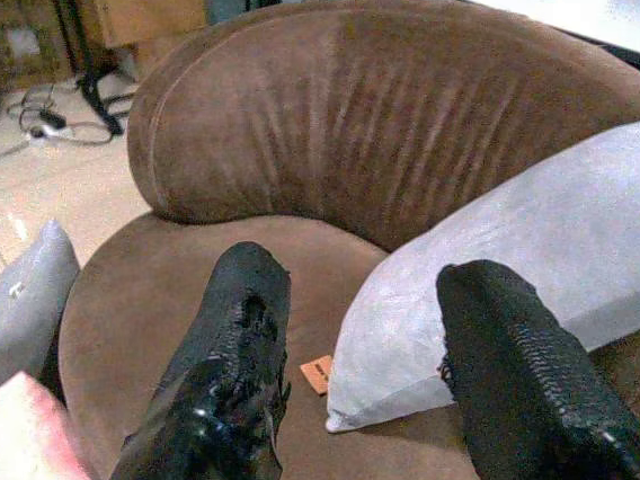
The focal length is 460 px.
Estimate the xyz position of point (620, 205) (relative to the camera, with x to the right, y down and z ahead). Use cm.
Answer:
(22.1, -2.5, 33.2)

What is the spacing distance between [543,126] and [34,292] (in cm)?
74.2

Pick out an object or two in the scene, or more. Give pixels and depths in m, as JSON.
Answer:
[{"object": "grey pillow", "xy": [531, 260], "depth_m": 0.372}, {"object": "small orange tag", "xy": [314, 374], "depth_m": 0.562}]

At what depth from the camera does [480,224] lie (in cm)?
43.3

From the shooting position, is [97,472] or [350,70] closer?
[97,472]

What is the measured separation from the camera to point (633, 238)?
0.315m

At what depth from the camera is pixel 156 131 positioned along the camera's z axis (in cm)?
70.0

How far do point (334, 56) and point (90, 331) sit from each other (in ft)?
1.758

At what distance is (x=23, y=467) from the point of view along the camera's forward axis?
20.81 inches

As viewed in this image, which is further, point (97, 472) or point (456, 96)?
point (456, 96)

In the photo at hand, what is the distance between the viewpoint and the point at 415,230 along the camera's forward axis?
717 millimetres

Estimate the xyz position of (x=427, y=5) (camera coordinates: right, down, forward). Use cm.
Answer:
(16.7, -36.4, 70.2)

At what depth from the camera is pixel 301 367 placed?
570mm

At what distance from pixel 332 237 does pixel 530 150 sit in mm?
346

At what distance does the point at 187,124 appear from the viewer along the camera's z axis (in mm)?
706

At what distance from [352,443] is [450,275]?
467mm

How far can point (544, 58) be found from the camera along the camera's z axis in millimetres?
604
